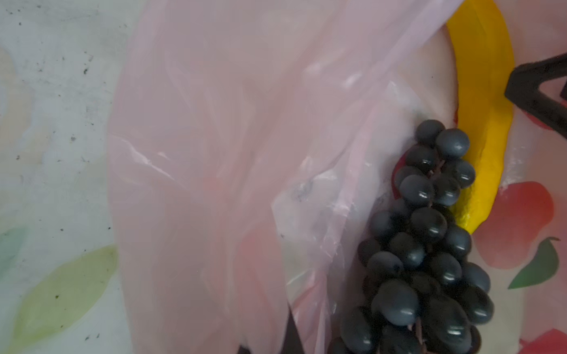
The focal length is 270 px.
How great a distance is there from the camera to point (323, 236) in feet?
0.562

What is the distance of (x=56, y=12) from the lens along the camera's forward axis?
137 mm

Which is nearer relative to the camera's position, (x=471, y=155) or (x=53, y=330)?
(x=53, y=330)

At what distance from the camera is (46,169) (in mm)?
132

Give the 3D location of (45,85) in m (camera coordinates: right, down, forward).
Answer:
(-0.125, -0.045, 0.134)

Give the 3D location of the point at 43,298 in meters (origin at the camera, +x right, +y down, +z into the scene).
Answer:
(-0.115, 0.054, 0.130)

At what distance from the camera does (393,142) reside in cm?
19.1

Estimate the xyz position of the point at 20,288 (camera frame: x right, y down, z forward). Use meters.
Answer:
(-0.124, 0.049, 0.127)

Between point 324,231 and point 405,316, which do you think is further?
point 324,231

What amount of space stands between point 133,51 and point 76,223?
9.2 cm

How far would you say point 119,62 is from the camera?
0.478 ft

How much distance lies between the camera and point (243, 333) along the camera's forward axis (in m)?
0.070

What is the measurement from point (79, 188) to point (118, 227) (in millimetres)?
27

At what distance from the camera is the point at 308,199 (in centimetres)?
16.8

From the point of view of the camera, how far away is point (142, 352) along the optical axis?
14.1cm

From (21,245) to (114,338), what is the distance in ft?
0.201

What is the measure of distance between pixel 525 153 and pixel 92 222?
0.271 m

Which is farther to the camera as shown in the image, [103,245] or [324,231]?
[324,231]

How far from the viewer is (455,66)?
0.210 m

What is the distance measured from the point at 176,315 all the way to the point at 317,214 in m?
0.093

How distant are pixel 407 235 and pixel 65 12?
223 millimetres
